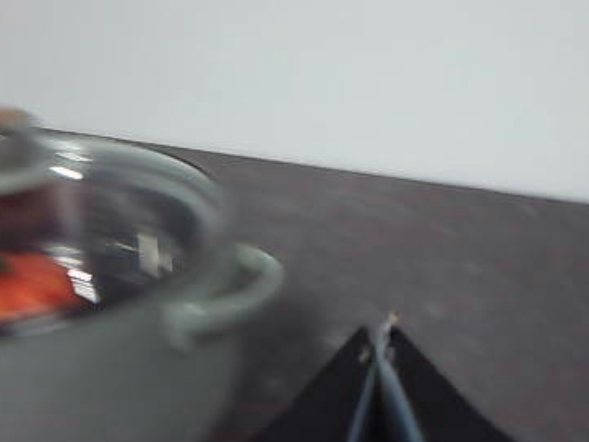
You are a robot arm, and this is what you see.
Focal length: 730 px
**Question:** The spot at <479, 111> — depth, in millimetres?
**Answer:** 783 millimetres

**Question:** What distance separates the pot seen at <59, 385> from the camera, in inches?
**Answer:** 13.0 inches

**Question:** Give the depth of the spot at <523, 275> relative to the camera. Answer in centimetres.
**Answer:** 62.4 centimetres

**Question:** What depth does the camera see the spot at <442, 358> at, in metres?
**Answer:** 0.517 metres

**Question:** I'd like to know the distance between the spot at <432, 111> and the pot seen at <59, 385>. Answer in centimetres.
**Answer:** 57.2 centimetres

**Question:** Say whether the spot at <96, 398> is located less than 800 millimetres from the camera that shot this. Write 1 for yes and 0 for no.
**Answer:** 1

